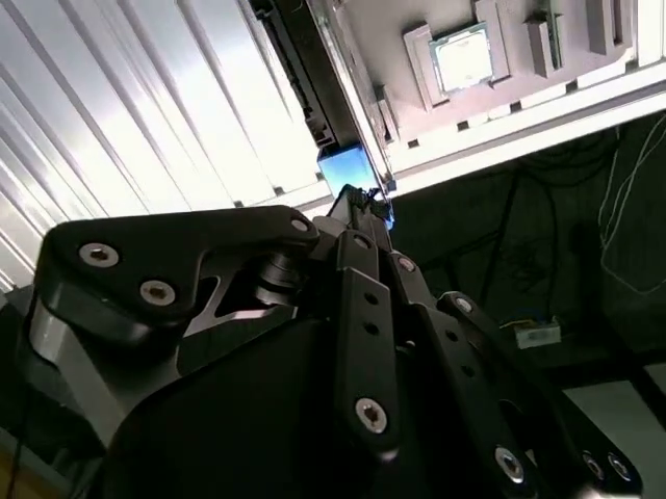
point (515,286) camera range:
1.364 m
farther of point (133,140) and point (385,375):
point (133,140)
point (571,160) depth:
1.137 m
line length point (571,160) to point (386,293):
1.251 m
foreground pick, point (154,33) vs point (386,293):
point (386,293)
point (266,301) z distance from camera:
0.108 m
